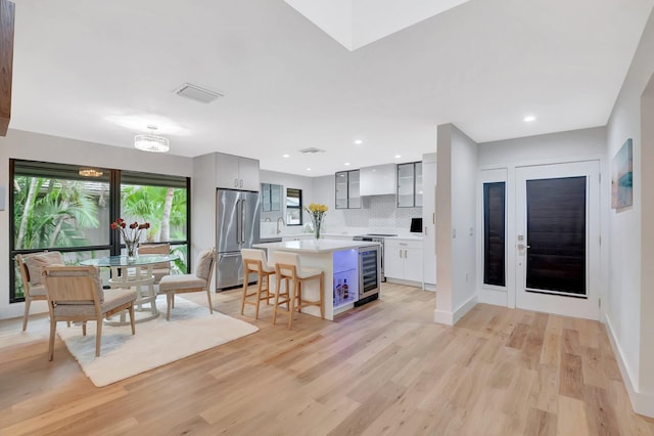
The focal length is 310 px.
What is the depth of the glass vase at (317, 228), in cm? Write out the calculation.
Opposite edges: (318, 215), (316, 239)
True span ≈ 35.2 cm
Apparent span = √((318 - 316)² + (239 - 215)²) = 24 px
Distance = focal length · true span / apparent span = 310 · 35.2 / 24 = 454.7 cm
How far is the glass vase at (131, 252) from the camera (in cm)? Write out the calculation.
Opposite edges: (132, 241), (132, 261)
True span ≈ 26.4 cm
Apparent span = 261 - 241 = 20 px
Distance = focal length · true span / apparent span = 310 · 26.4 / 20 = 409.2 cm
